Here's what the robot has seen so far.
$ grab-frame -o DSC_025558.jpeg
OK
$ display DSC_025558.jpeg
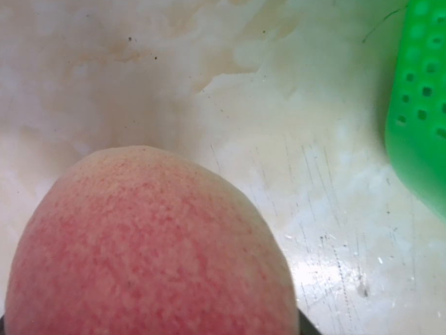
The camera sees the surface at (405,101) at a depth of 13.8 cm.
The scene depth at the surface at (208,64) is 13.5 cm.
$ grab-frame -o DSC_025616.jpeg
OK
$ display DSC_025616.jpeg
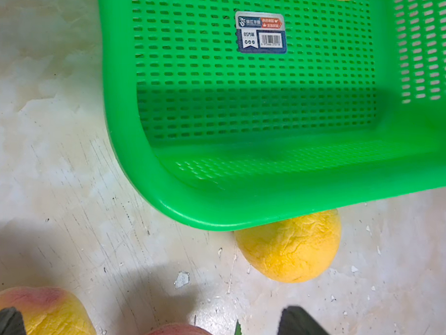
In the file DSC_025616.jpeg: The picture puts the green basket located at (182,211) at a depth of 15.7 cm.
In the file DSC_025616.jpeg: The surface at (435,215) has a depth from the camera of 45.6 cm.
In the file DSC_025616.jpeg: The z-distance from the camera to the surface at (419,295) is 43.9 cm.
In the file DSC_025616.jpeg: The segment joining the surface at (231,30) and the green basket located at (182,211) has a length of 18.0 cm.
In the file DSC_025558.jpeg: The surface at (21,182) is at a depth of 13.1 cm.
